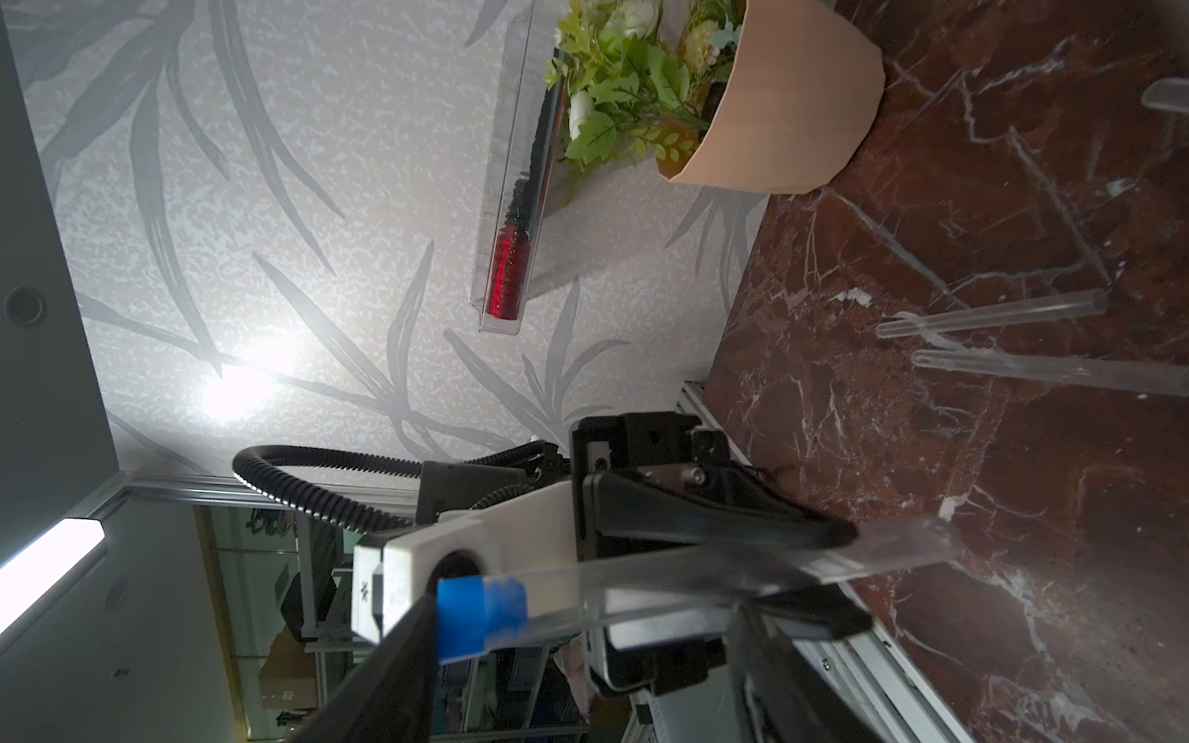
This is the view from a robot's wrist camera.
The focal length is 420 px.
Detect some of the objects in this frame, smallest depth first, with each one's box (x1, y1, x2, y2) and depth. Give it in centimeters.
1. potted artificial plant: [547, 0, 884, 193], 39.3 cm
2. clear plastic box: [470, 0, 568, 334], 51.4 cm

